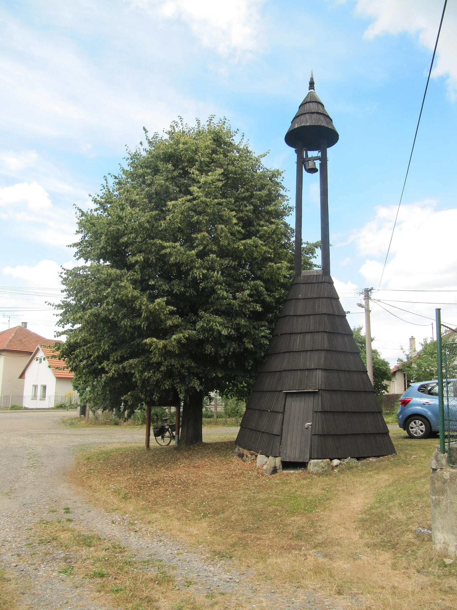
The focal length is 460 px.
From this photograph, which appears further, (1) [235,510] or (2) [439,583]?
(1) [235,510]

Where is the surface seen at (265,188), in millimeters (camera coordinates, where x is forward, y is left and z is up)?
(13828, -1093, 3456)

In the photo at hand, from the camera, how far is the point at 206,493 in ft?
29.1

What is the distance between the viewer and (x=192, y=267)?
37.3 feet

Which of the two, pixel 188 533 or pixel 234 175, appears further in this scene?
pixel 234 175

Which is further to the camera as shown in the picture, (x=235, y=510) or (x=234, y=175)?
(x=234, y=175)

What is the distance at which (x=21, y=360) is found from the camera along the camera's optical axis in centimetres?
4769

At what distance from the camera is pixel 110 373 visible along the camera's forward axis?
37.1ft

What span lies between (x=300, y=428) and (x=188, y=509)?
10.4 feet

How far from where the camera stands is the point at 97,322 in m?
11.6

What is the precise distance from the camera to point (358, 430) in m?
10.1

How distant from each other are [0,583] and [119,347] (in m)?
7.35

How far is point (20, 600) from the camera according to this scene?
450 centimetres

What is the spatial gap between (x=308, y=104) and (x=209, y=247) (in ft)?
16.6

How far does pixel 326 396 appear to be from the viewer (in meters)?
10.1

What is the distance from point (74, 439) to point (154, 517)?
12797mm

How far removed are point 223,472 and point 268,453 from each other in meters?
1.09

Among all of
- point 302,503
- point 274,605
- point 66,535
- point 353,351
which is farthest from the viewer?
point 353,351

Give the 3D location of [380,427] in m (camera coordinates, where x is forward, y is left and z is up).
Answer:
(10.50, -3.43, -2.77)

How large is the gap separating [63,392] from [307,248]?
34.0 m

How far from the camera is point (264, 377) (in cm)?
1156

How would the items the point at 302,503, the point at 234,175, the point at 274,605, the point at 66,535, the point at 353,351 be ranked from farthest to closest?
the point at 234,175, the point at 353,351, the point at 302,503, the point at 66,535, the point at 274,605

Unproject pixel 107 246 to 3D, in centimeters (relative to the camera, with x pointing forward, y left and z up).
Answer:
(1202, 314, 152)
